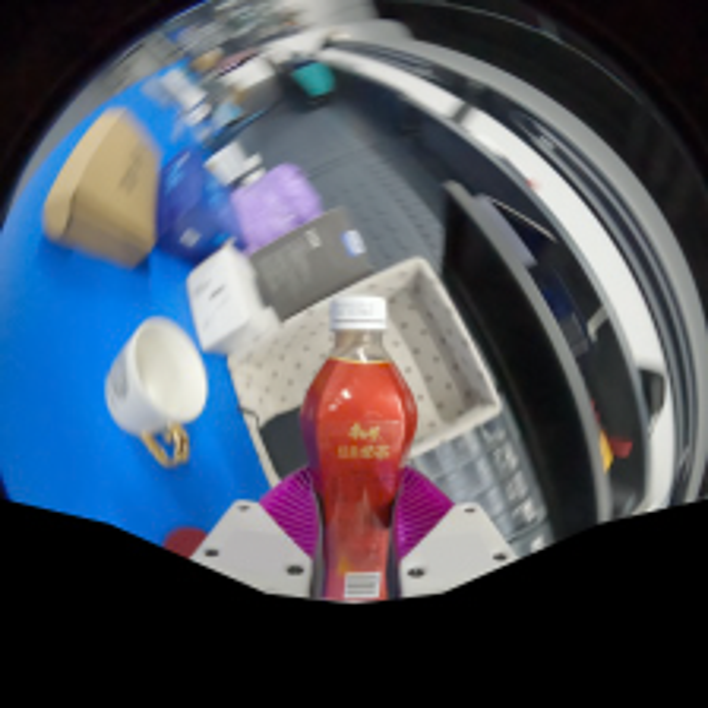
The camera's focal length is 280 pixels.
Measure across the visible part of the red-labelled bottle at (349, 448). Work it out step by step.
Real size ≈ 3.8 cm
Edges: (308, 448), (406, 448)
Size in the image = 406 − 308 = 98 px
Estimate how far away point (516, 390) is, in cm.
48.7
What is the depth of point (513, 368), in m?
0.47
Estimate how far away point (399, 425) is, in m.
0.10
